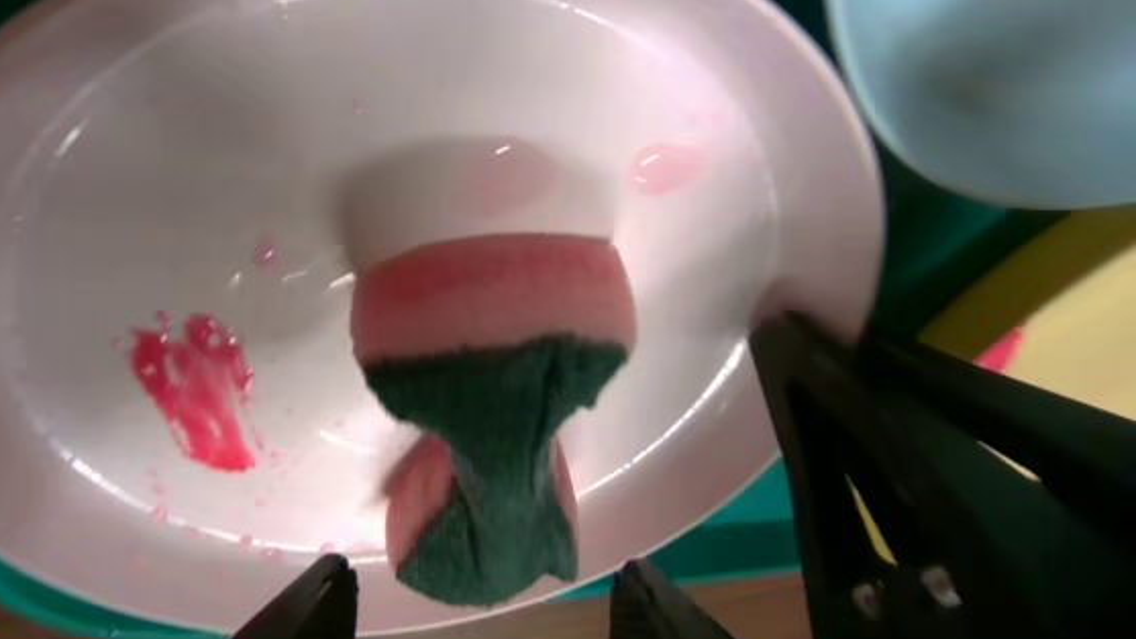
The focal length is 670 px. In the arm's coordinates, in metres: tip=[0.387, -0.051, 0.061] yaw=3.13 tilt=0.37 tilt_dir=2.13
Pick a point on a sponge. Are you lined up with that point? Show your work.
Sponge: pixel (494, 321)
Spot straight below the gripper: (446, 426)
Error right in the image ≈ 0.011 m
Error up in the image ≈ 0.015 m
Image right, in the arm's axes = (cos(yaw), sin(yaw)) = (cos(3.13), sin(3.13)) = (-1.000, 0.012)
Image up, in the arm's axes = (-sin(yaw), cos(yaw)) = (-0.012, -1.000)
Move = error right * image right + error up * image up = 0.011 * (-1.000, 0.012) + 0.015 * (-0.012, -1.000) = (-0.011, -0.015) m
New position = tip + move = (0.387, -0.051) + (-0.011, -0.015) = (0.376, -0.066) m
Distance to move = sqrt((-0.011)^2 + (-0.015)^2) = 0.019 m
Lined up (within 0.02 m)? 0.019 < 0.02, so yes
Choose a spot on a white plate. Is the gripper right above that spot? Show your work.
White plate: pixel (131, 145)
Spot straight below the gripper: (446, 426)
Error right in the image ≈ -0.043 m
Error up in the image ≈ 0.044 m
Image right, in the arm's axes = (cos(yaw), sin(yaw)) = (cos(3.13), sin(3.13)) = (-1.000, 0.012)
Image up, in the arm's axes = (-sin(yaw), cos(yaw)) = (-0.012, -1.000)
Move = error right * image right + error up * image up = -0.043 * (-1.000, 0.012) + 0.044 * (-0.012, -1.000) = (0.042, -0.045) m
New position = tip + move = (0.387, -0.051) + (0.042, -0.045) = (0.429, -0.096) m
Distance to move = sqrt(0.042^2 + (-0.045)^2) = 0.062 m
Lined up (within 0.02 m)? 0.062 >= 0.02, so no
